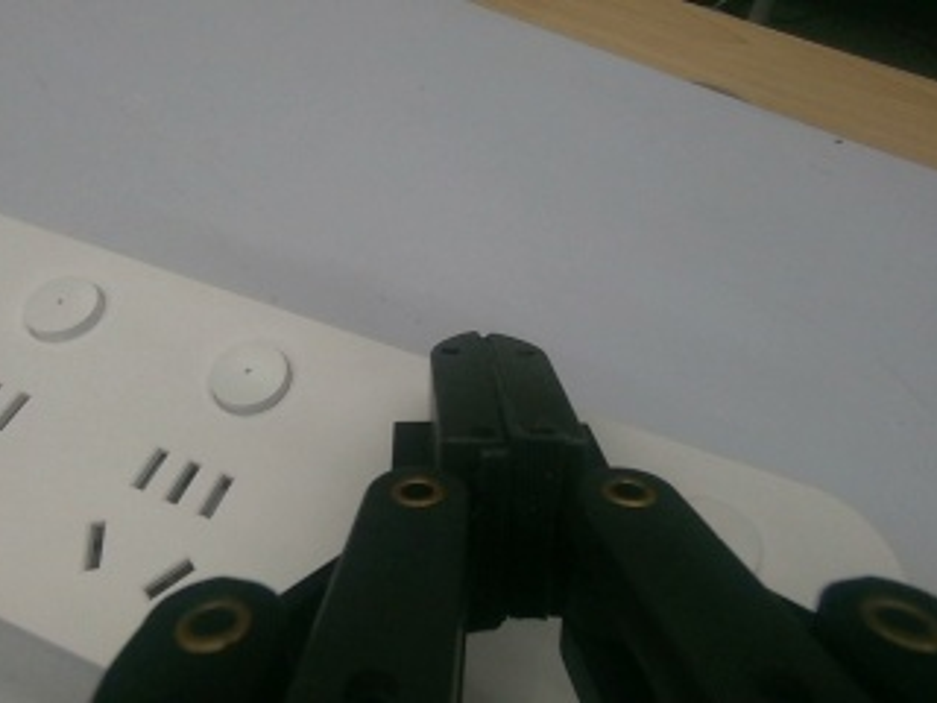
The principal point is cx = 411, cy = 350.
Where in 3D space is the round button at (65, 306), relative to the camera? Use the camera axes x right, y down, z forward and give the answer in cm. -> (-6.7, -0.9, 12.2)
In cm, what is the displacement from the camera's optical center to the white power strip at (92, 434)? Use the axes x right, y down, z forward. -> (-5.5, 1.4, 10.8)
